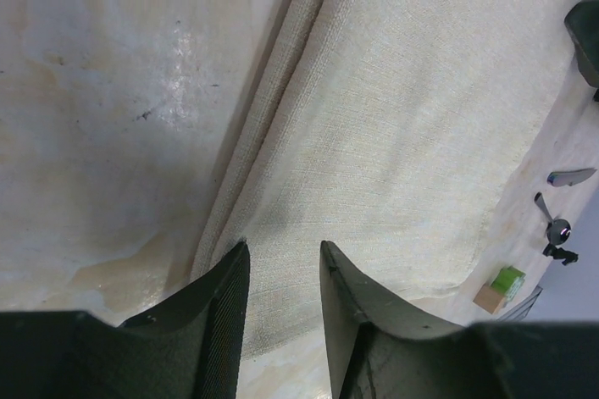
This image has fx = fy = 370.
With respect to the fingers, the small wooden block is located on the right.
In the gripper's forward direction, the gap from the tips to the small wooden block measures 11.0 cm.
